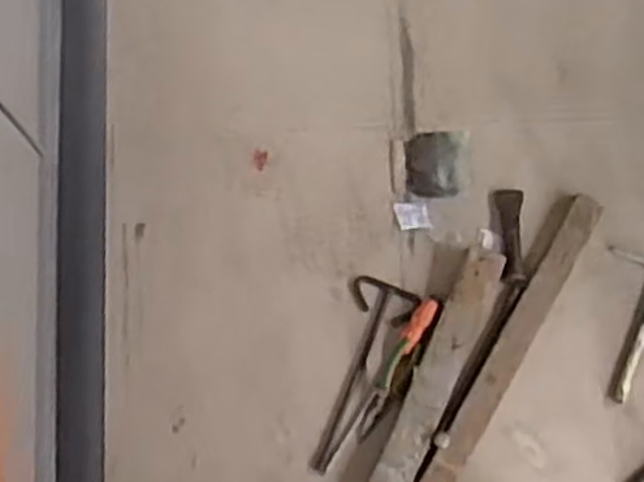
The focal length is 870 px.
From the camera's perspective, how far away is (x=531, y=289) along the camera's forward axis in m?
1.24

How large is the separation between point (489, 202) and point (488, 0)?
311mm

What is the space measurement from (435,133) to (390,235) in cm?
17.0

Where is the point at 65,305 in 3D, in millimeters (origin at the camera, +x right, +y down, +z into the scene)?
(-259, 66, 879)

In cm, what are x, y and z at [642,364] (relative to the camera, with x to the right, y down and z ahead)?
(44.4, 17.2, 120.5)

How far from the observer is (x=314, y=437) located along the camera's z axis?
3.998 ft

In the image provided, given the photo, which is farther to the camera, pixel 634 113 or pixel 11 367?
pixel 634 113

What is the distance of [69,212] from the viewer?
2.976ft

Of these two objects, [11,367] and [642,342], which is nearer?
[11,367]

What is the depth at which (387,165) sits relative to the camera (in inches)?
51.39

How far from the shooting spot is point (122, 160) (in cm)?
129.4

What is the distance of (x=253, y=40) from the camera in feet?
4.42

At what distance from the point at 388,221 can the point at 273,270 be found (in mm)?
182

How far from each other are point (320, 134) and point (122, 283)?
0.37 meters

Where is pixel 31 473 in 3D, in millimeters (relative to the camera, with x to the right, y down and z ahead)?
(-267, 214, 787)

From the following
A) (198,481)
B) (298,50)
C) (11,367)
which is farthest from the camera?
(298,50)

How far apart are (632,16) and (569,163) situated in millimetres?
229

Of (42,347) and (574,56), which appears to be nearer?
(42,347)

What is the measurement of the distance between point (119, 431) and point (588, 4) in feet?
3.02

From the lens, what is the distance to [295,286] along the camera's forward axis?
4.176ft

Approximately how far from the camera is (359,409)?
47.76 inches

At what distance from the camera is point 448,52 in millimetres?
1337

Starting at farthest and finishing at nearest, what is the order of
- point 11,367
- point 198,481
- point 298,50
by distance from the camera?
point 298,50
point 198,481
point 11,367
